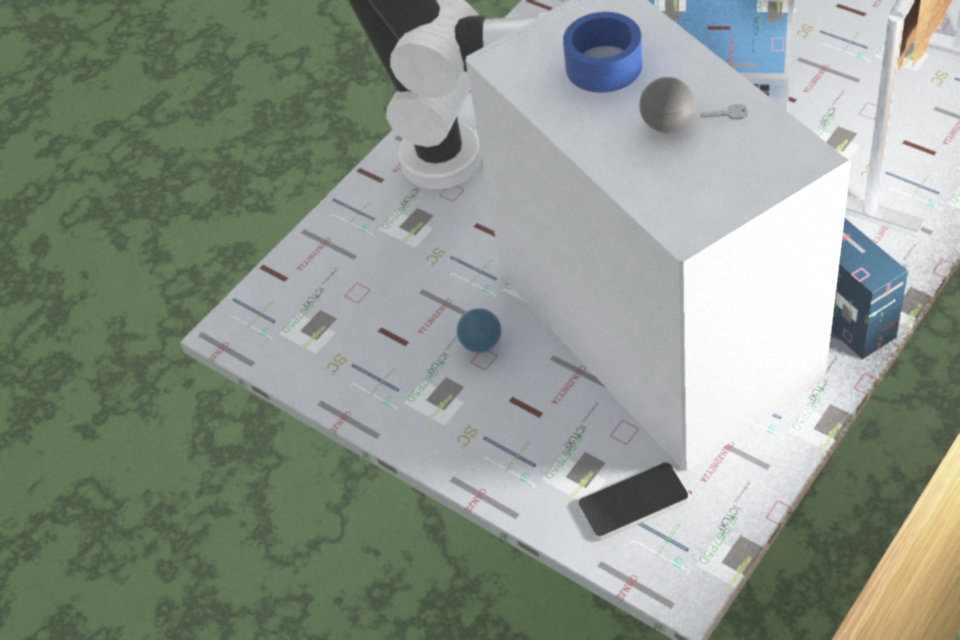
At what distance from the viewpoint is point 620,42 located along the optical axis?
6.060 ft

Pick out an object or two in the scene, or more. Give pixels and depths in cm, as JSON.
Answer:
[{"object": "ball", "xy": [667, 104], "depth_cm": 170.1}]

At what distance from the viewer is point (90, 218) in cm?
341.1

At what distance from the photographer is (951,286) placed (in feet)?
9.786

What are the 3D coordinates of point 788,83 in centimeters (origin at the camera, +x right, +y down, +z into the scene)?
(51.4, -39.4, 239.1)

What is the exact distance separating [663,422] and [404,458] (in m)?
0.372

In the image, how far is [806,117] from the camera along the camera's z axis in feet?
7.722

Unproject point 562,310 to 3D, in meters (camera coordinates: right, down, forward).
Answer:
(0.118, -0.014, 2.058)

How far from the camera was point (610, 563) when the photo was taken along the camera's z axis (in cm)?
189.2

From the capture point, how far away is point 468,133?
7.793 ft

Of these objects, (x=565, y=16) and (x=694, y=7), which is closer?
(x=565, y=16)

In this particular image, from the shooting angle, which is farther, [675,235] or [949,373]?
[949,373]

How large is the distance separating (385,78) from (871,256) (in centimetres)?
187.5

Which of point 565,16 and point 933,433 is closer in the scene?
point 565,16

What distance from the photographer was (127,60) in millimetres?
3758

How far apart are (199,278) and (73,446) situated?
48.7cm

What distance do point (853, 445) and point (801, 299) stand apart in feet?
3.357

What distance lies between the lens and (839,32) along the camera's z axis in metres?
2.470
